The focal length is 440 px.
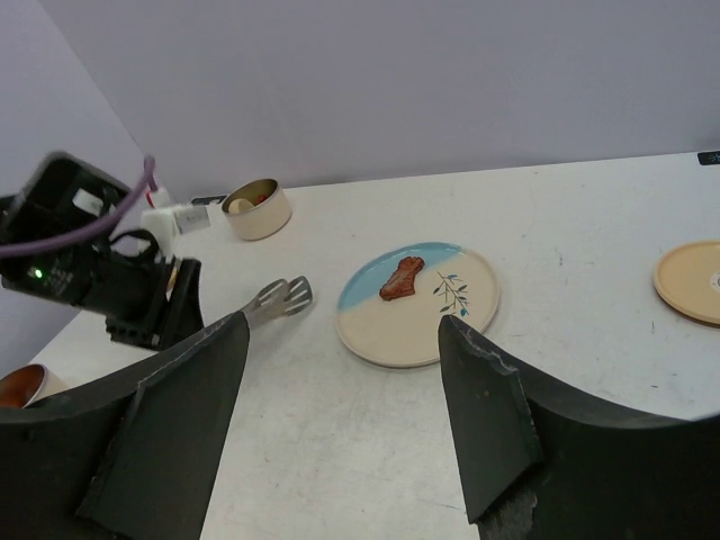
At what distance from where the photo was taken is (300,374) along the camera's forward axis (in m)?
0.54

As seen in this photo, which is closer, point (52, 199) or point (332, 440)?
point (52, 199)

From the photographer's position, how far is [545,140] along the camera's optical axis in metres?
0.68

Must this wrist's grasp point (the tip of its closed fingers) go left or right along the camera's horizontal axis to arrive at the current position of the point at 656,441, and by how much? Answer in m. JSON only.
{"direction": "right", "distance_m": 0.036}

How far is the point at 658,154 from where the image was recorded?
627 millimetres

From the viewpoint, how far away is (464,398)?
117mm

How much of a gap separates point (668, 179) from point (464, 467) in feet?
2.07

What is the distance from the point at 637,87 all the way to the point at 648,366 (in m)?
0.40

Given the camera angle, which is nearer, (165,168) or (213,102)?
(213,102)

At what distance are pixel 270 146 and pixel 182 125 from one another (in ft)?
0.66

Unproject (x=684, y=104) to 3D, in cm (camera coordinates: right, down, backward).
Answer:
(43.2, -23.0, -58.0)

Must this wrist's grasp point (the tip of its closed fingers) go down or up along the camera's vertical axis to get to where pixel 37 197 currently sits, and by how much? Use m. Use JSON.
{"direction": "up", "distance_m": 0.079}

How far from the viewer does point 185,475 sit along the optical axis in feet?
0.33

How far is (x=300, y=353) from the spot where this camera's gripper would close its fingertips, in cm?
42.4

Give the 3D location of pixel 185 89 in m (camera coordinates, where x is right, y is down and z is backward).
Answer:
(-0.339, -0.362, -0.845)

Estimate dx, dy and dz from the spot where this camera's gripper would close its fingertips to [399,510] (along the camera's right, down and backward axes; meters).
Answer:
(0.041, 0.186, -0.231)

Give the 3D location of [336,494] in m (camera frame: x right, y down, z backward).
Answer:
(-0.022, 0.203, -0.408)

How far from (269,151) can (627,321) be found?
0.70 m

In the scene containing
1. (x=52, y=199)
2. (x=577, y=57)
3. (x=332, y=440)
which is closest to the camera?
(x=52, y=199)

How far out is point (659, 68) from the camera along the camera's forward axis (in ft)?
1.85

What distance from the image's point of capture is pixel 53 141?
0.83 m

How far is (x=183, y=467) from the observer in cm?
9.8

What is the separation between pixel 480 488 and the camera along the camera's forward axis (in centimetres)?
10.0

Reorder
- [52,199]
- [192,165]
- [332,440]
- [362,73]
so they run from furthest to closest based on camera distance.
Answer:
1. [192,165]
2. [362,73]
3. [332,440]
4. [52,199]

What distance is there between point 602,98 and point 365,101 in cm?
35.9

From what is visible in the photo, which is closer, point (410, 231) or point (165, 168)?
point (410, 231)

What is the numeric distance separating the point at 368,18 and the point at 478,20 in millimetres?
160
